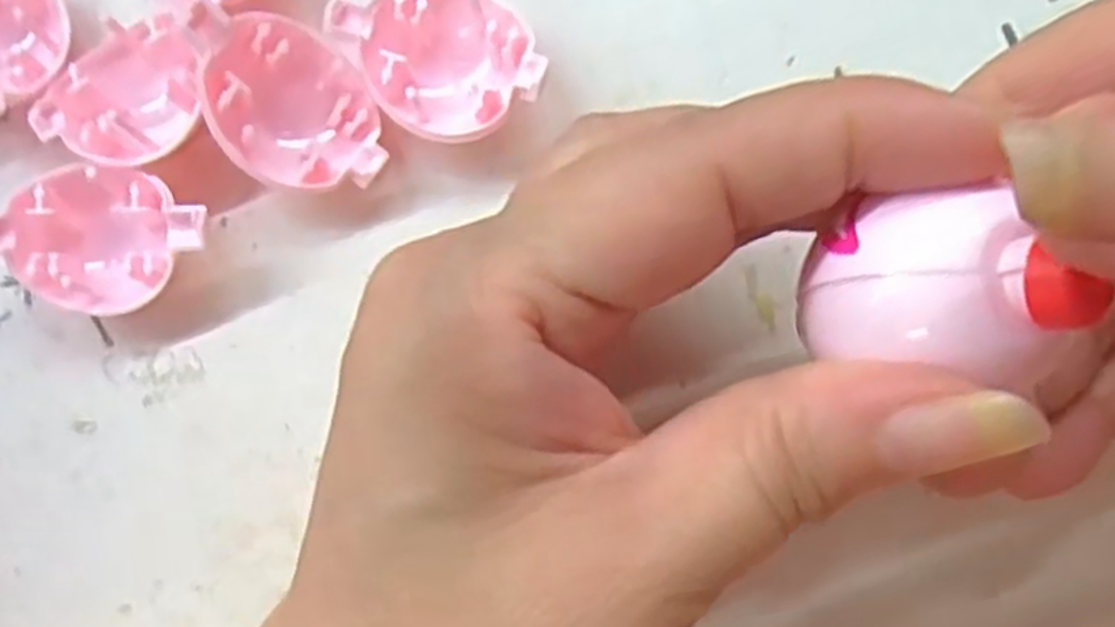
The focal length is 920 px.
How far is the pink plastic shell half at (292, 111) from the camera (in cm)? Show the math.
Opposite edges: (199, 101), (375, 101)
True size: about 3.4 cm
Size in the image = 375 - 199 = 176 px
Depth = focal length * true size / size in the image = 920 * 3.4 / 176 = 17.8 cm
